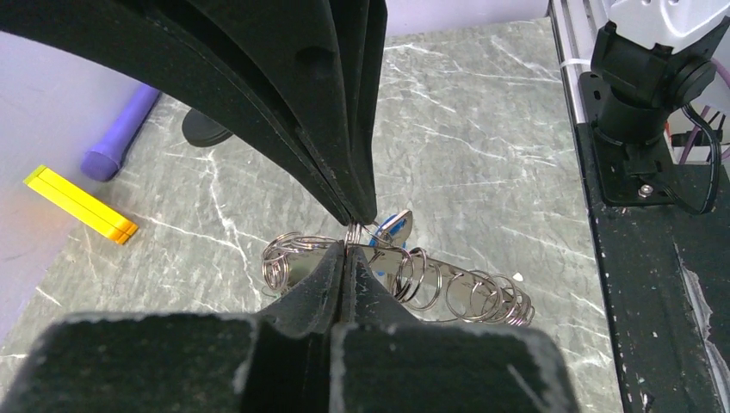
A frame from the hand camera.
I want the one farther from the camera, the yellow block at pixel (81, 204) or the purple cylinder at pixel (120, 138). Answer in a sentence.
Between the yellow block at pixel (81, 204) and the purple cylinder at pixel (120, 138), the object deeper in the scene is the purple cylinder.
How far are the purple cylinder at pixel (120, 138) and the yellow block at pixel (81, 204) from each other? Answer in a sentence.
Taking depth into account, the purple cylinder at pixel (120, 138) and the yellow block at pixel (81, 204) are 17.2 centimetres apart.
From where this photo was taken, how far away is point (699, 32)? Tell me briefly.
The distance between the lens and point (699, 32) is 28.0 centimetres.
depth check: point (362, 177) vs point (378, 124), which is farther
Answer in a sentence.
Depth comparison of point (362, 177) and point (378, 124): the farther is point (378, 124).
